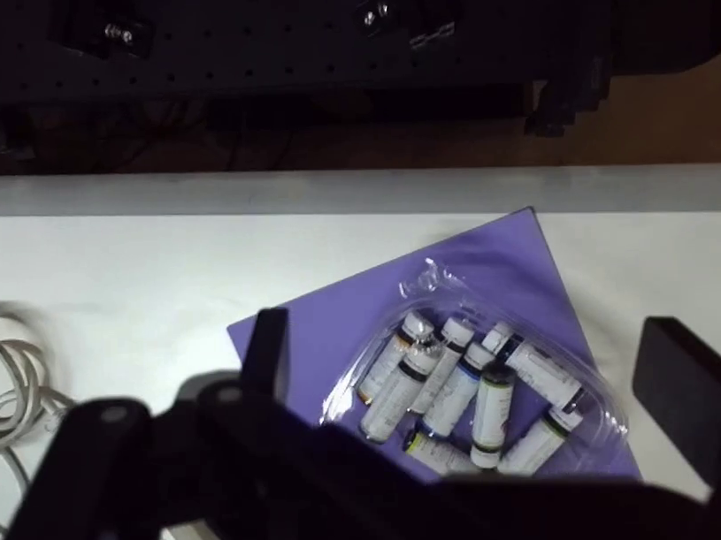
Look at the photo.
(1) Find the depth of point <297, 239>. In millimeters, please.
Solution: 516
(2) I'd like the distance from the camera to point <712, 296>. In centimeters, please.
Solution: 48.0
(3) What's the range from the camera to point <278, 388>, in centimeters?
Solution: 13.1
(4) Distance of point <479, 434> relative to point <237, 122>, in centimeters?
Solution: 91.7
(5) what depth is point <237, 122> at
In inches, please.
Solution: 48.5
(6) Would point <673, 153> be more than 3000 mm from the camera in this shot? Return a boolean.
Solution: False
